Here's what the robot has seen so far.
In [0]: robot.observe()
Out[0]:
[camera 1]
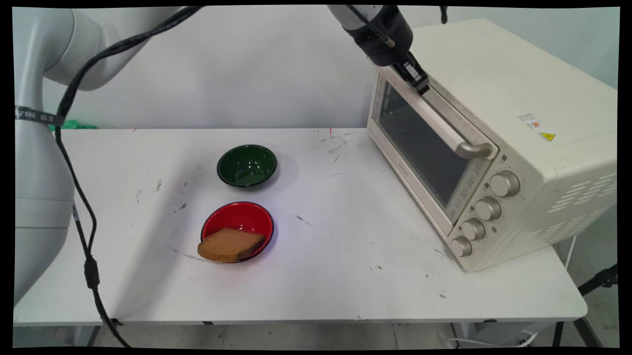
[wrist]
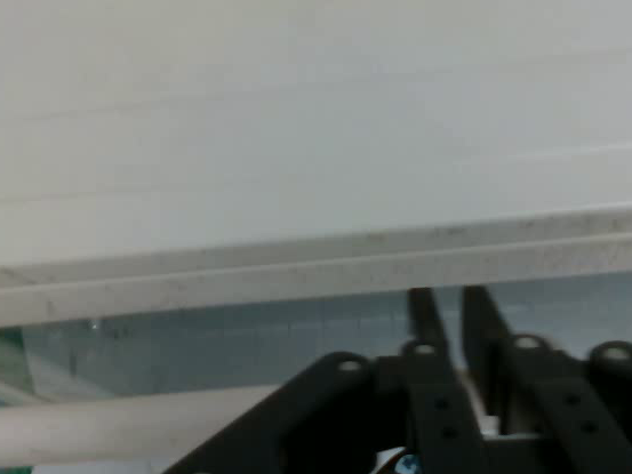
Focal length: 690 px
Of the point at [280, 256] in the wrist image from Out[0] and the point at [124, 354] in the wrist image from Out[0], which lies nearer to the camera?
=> The point at [280, 256] in the wrist image from Out[0].
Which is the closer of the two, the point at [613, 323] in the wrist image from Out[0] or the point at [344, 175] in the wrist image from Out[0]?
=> The point at [344, 175] in the wrist image from Out[0].
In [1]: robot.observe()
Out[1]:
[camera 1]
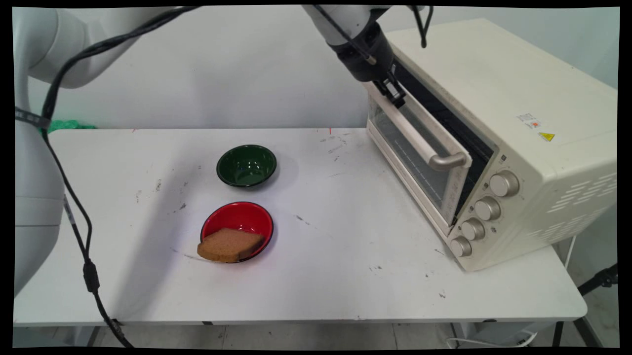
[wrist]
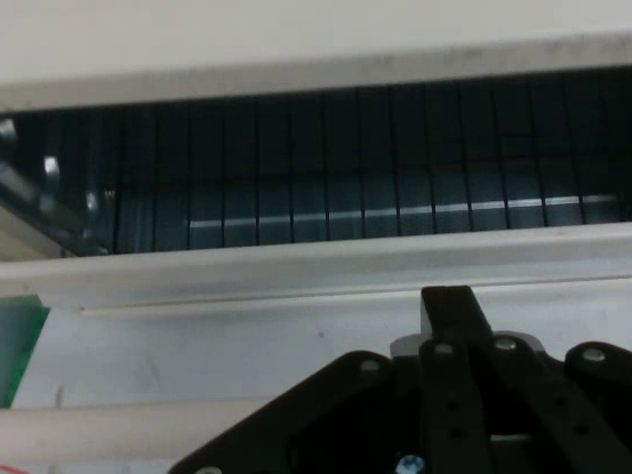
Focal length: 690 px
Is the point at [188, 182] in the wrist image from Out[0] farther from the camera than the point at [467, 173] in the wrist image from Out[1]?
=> No.
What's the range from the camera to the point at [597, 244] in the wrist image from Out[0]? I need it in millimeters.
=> 221 millimetres.
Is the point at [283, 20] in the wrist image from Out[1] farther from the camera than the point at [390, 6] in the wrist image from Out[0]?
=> No.
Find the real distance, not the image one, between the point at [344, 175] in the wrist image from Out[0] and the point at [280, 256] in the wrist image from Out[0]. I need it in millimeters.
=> 33 millimetres.
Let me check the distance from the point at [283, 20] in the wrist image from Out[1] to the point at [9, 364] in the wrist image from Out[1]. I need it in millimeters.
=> 438 millimetres.
